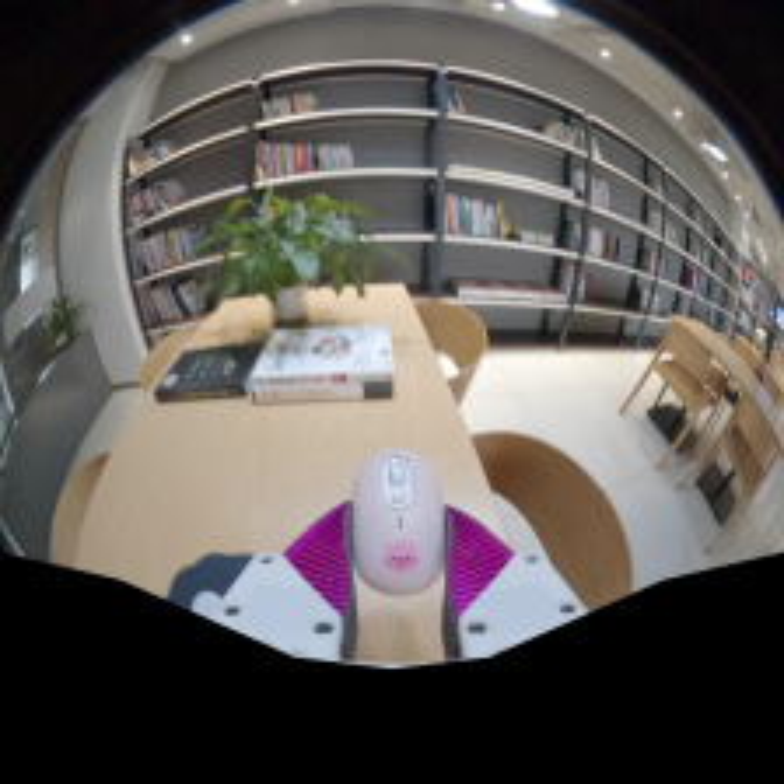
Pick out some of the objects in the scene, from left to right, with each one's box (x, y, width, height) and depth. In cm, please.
wooden desk: [77, 284, 427, 378], 38.0 cm
wooden chair: [140, 326, 56, 66], 75.6 cm
black book: [154, 343, 108, 59], 58.3 cm
green potted plant: [196, 189, 210, 137], 50.8 cm
white book: [252, 326, 144, 62], 58.4 cm
white book: [252, 385, 119, 21], 54.9 cm
wooden chair: [416, 301, 70, 101], 99.9 cm
wooden chair: [472, 434, 162, 175], 42.2 cm

